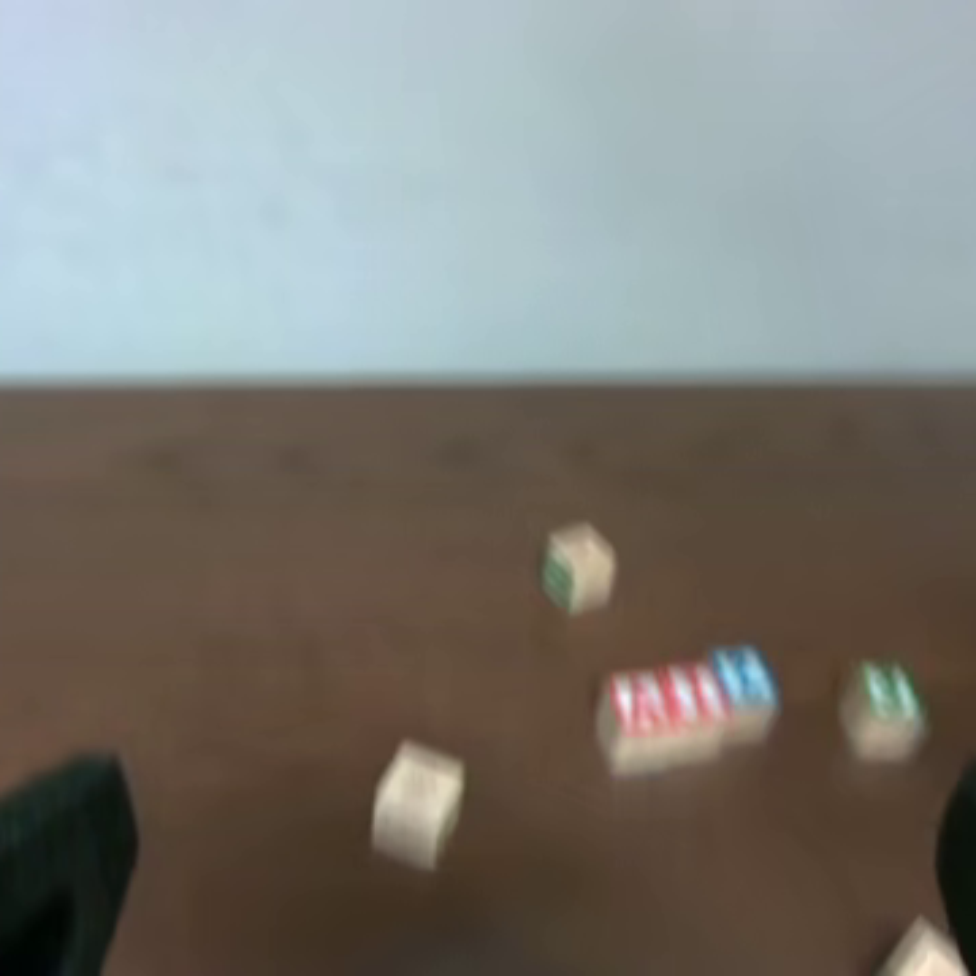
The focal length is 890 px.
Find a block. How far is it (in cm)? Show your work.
Position in the image: (418, 803)
Edges: (395, 859), (437, 753)
Span in the image = √((437 - 395)² + (859 - 753)²) = 114 px
Physical span ≈ 5.0 cm
Depth = focal length × physical span / span in the image = 890 × 5.0 / 114 = 39.0 cm
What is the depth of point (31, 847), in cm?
7.7
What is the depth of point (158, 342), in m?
0.677
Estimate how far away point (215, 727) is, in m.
0.422
